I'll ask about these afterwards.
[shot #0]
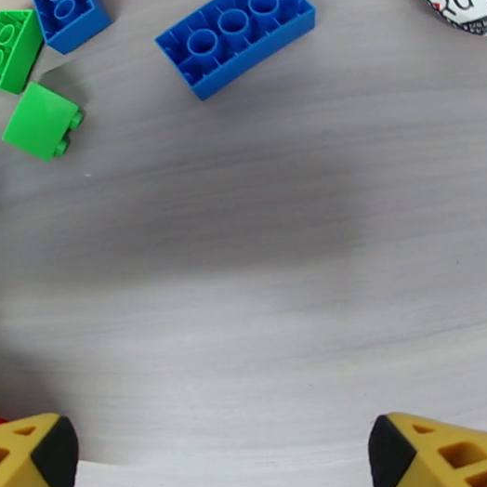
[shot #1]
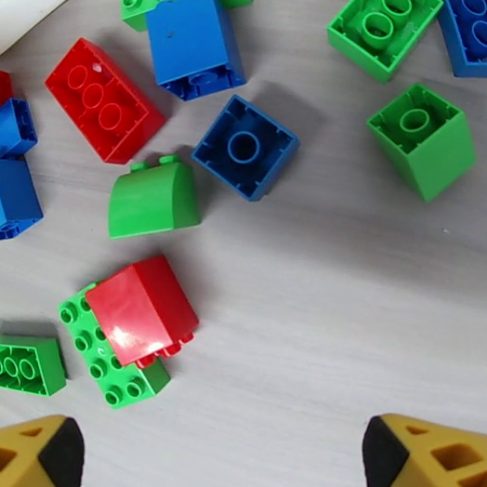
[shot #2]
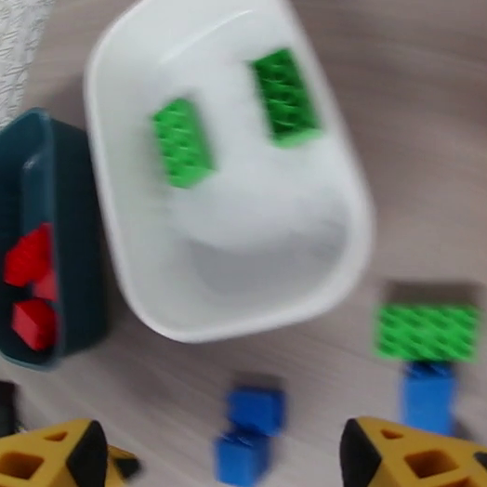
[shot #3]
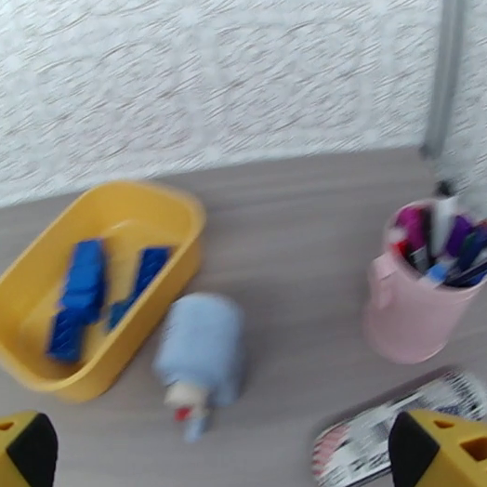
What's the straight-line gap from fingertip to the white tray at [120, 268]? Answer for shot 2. 181 mm.
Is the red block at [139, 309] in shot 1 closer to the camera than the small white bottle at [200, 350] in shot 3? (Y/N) Y.
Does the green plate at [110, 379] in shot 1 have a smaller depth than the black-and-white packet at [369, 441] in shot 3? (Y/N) Y.
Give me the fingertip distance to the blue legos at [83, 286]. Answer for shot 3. 320 mm.
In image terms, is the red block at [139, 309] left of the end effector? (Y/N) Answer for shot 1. Y.
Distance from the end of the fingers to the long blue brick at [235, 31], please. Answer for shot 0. 157 mm.
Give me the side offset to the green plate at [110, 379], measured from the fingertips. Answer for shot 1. 64 mm left.
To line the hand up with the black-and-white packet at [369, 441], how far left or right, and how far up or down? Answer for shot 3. 100 mm right, then 157 mm down.
